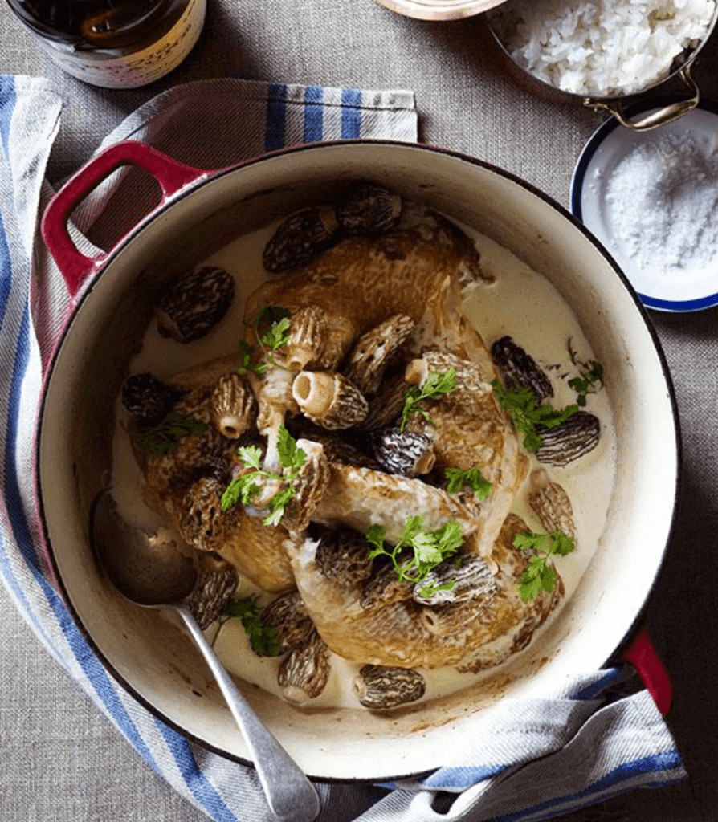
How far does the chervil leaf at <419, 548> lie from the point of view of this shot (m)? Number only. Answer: 0.780
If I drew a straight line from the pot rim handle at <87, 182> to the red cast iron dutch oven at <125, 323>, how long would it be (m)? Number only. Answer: 0.092
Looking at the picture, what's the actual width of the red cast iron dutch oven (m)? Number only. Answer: 0.303
